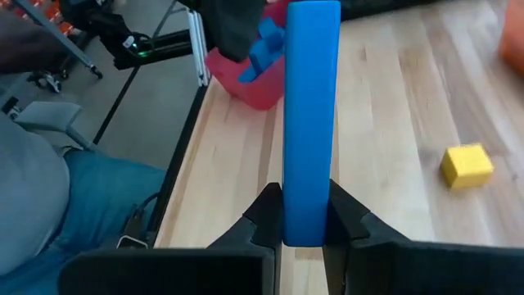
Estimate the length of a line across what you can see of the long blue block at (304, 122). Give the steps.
True size ≈ 1.5 cm
Opposite edges: (284, 122), (332, 124)
Size in pixels = √((332 - 284)² + (124 - 122)²) = 48 px
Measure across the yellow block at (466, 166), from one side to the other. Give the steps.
True size ≈ 3.9 cm
Opposite edges: (463, 146), (470, 186)
Size in pixels = √((470 - 463)² + (186 - 146)²) = 41 px
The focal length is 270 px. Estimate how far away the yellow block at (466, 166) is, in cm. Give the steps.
Distance = focal length · true size / size in pixels = 270 · 3.9 / 41 = 25.7 cm
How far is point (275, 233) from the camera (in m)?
0.066
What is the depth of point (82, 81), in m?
2.445
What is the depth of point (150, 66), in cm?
222.3
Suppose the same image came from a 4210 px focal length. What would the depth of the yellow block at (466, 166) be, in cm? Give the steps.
Distance = focal length · true size / size in pixels = 4210 · 3.9 / 41 = 400.5 cm
